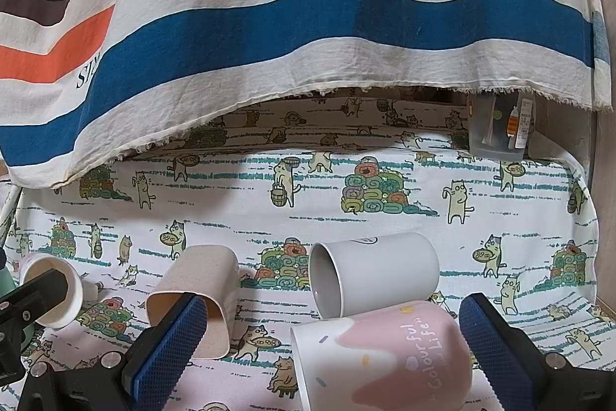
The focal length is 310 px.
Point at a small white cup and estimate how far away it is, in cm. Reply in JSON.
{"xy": [357, 275], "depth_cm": 24.3}
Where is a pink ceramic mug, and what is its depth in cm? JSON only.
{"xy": [382, 374], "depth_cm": 12.4}
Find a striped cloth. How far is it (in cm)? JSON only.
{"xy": [139, 7], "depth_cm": 19.5}
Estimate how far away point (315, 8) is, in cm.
22.9
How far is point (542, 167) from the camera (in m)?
0.312
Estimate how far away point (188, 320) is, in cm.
9.2
